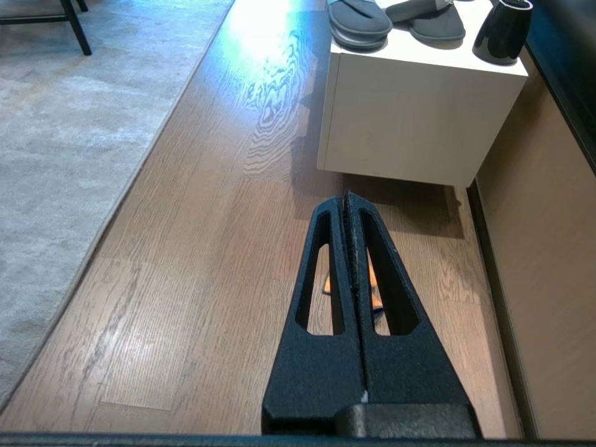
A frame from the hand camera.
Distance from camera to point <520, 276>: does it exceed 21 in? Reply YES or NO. YES
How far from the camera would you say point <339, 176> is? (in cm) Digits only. 112.7
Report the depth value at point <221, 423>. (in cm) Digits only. 69.2
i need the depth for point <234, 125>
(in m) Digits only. 1.235
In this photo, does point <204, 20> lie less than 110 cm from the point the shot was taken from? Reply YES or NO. NO
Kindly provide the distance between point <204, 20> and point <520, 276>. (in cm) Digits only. 156.5
